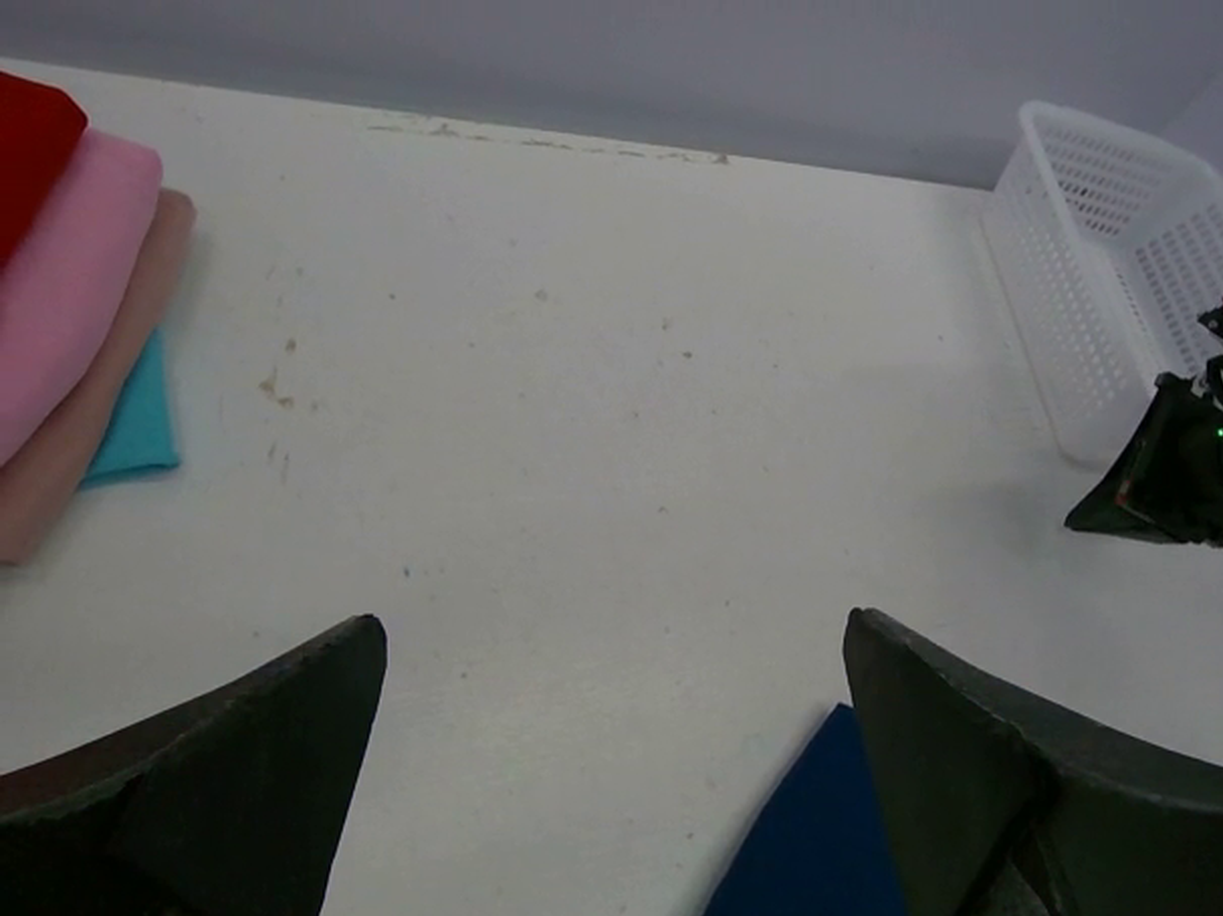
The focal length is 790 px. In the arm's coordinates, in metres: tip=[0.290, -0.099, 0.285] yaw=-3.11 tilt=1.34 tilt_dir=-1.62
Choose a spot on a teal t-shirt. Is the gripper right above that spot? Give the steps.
Teal t-shirt: at (134, 412)
Going straight down, the gripper lands at: (442, 792)
Gap right in the image: about -0.172 m
Gap up in the image: about 0.167 m
Image right, in the arm's axes = (cos(yaw), sin(yaw)) = (cos(-3.11), sin(-3.11)) = (-1.000, -0.032)
Image up, in the arm's axes = (-sin(yaw), cos(yaw)) = (0.032, -1.000)
Move = gap right * image right + gap up * image up = -0.172 * (-1.000, -0.032) + 0.167 * (0.032, -1.000) = (0.177, -0.161) m
New position = tip + move = (0.290, -0.099) + (0.177, -0.161) = (0.467, -0.260) m
Distance to move = sqrt(0.177^2 + (-0.161)^2) = 0.239 m
Lined up (within 0.02 m)? 0.239 >= 0.02, so no
